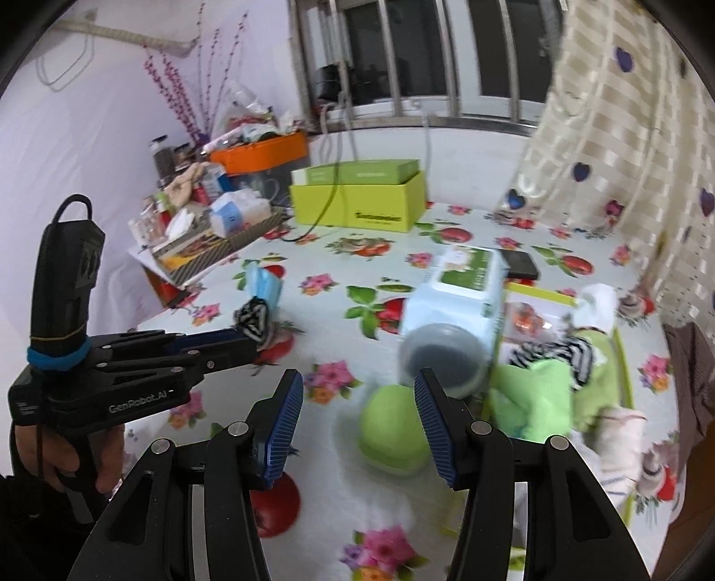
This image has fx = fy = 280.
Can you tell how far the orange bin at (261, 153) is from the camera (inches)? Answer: 23.2
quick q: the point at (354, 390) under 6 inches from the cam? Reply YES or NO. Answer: NO
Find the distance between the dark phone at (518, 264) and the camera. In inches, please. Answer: 14.8
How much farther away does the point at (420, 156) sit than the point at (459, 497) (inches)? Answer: 16.3
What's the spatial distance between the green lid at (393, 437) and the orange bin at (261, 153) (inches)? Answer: 27.1
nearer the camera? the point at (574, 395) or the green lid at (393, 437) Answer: green lid at (393, 437)
